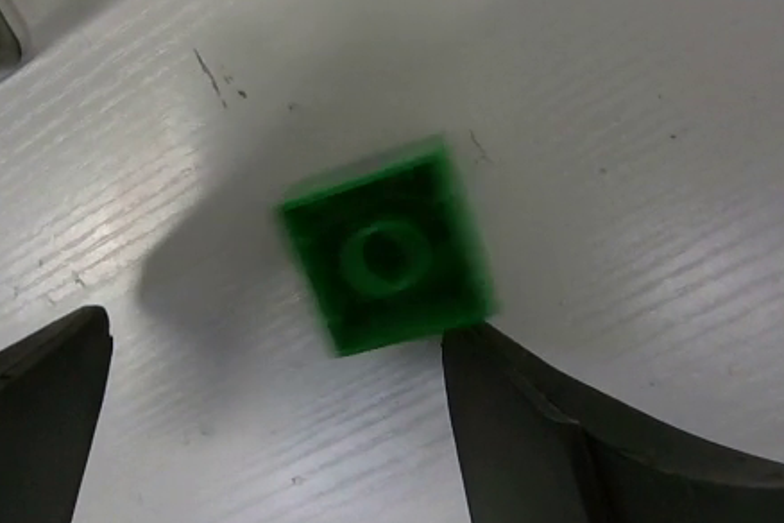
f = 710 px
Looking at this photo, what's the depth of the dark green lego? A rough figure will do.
0.14 m
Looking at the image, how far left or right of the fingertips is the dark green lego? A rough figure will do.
0.02 m to the right
